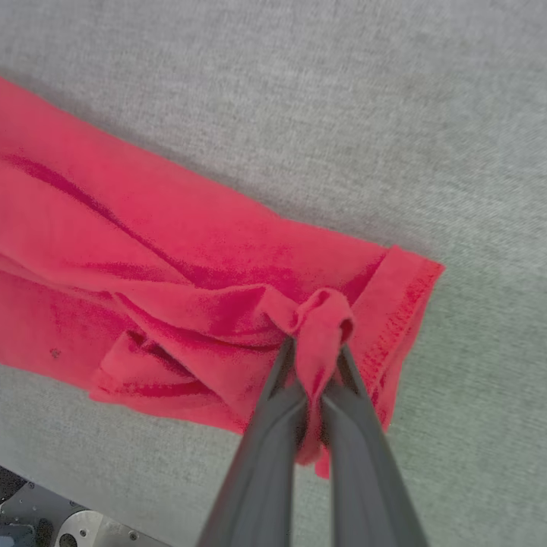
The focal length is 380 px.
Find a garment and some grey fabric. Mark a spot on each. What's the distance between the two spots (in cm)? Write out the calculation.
Garment: at (29, 244), depth ≈ 13.4 cm
Grey fabric: at (542, 141), depth ≈ 13.6 cm
Offset in the image plane ≈ 18.8 cm
Depth offset = 13.6 − 13.4 = 0.2 cm
Straight-line distance = √(offset in the image plane² + depth offset²) = √(18.8² + 0.2²) = 18.8 cm
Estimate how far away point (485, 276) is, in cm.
14.0
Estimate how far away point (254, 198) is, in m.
0.150
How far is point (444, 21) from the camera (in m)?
0.140
